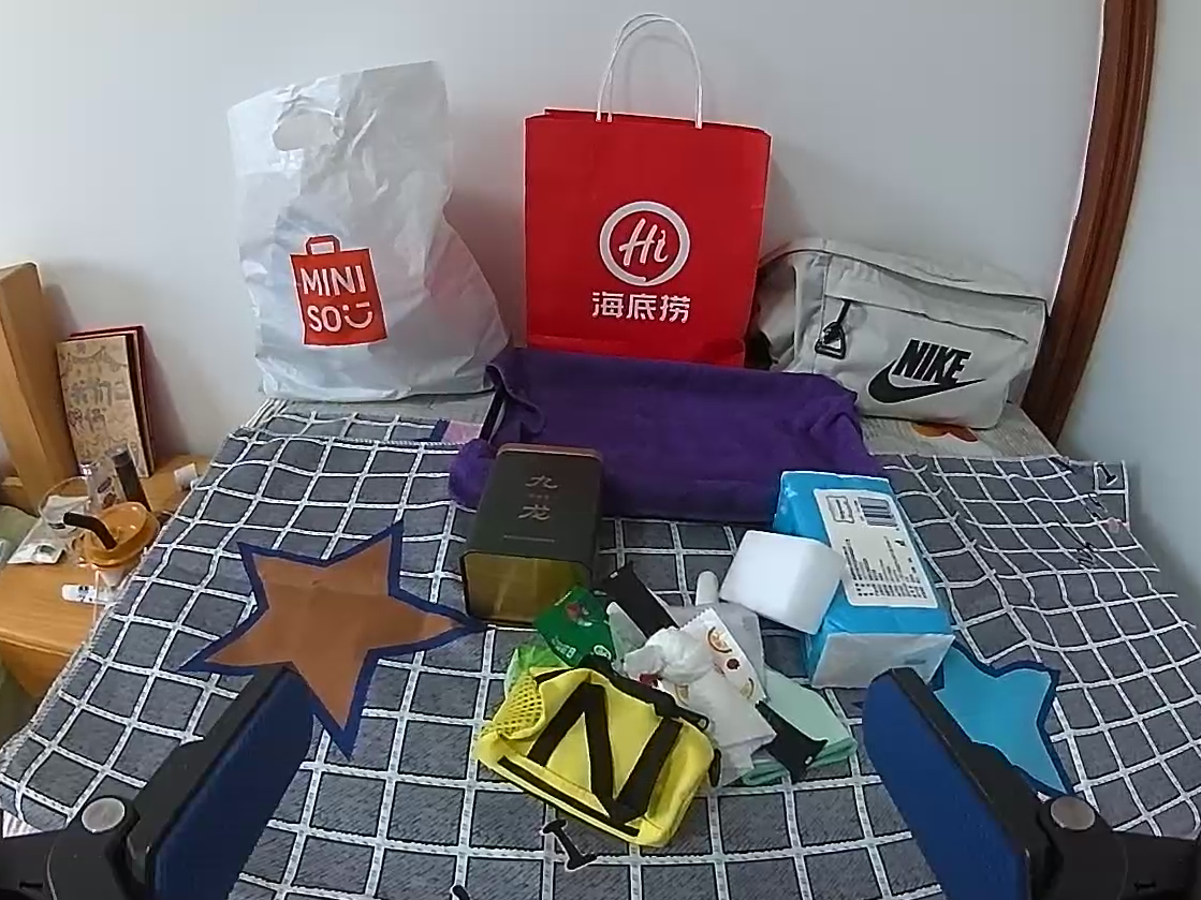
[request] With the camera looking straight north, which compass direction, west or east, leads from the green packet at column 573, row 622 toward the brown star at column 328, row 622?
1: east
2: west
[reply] 2: west
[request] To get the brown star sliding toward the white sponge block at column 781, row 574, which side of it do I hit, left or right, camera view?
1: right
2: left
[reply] 2: left
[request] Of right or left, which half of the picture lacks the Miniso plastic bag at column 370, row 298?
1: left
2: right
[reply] 2: right
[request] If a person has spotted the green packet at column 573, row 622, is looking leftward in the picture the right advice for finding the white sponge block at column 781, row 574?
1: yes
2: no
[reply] 2: no
